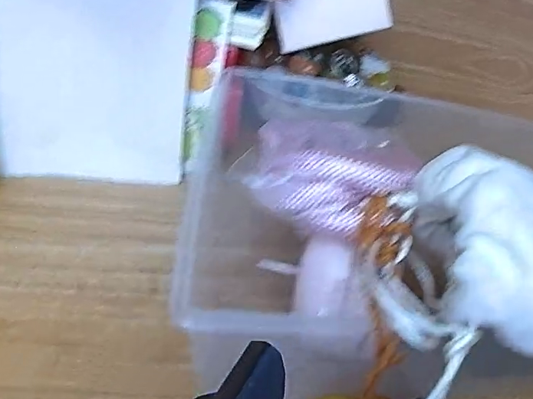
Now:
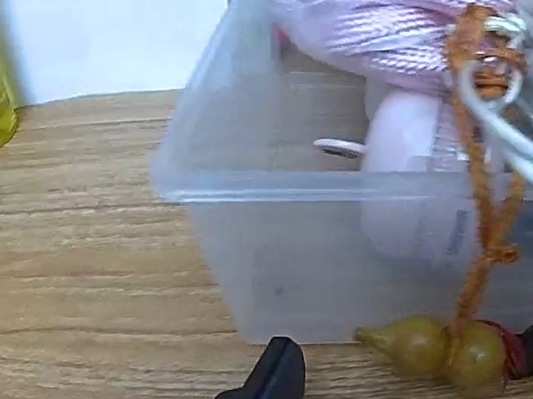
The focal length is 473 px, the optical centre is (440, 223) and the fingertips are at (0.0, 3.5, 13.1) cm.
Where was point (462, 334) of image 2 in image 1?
out of view
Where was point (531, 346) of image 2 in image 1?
out of view
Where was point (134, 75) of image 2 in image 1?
[98, 165]
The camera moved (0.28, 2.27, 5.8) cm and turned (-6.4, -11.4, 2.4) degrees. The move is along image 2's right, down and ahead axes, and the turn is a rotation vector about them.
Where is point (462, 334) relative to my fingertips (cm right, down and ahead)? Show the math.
Same point in image 1: out of view, so can't triangulate
Depth by eye ≈ 12.4 cm
Right of the camera = (x - centre x) × depth / focal length = (462 - 440) × 12.4 / 473 = 0.6 cm
Down from the camera = (y - centre y) × depth / focal length = (334 - 223) × 12.4 / 473 = 2.9 cm
Offset = (right, down, depth) - fingertips = (0.6, 2.9, 12.4) - (0.0, 3.5, 13.1) = (0.6, -0.6, -0.7) cm
If I closed now, would that point be between the fingertips? yes
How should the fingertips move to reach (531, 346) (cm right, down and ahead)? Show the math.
Same point in image 1: out of view, so can't triangulate
Depth by eye ≈ 14.1 cm
Right of the camera ≈ 2.8 cm
Down from the camera ≈ 3.8 cm
Offset = (right, down, depth) - fingertips = (2.8, 3.8, 14.1) - (0.0, 3.5, 13.1) = (2.8, 0.3, 1.0) cm
If I closed now, would that point be between the fingertips? maybe
